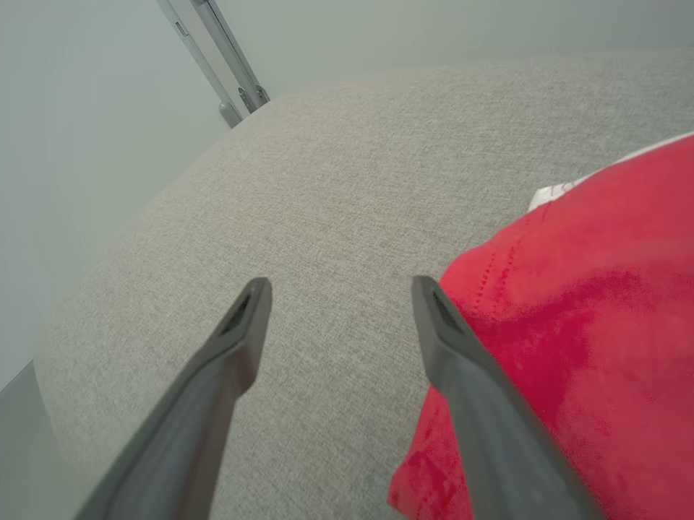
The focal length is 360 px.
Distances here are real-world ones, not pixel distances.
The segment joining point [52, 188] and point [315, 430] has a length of 37.4 inches.
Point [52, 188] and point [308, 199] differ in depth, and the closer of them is point [308, 199].
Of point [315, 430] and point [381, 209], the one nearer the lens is point [315, 430].
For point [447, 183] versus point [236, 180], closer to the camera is point [447, 183].
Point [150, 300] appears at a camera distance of 11.2 inches.
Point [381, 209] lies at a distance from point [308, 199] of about 2.7 inches.
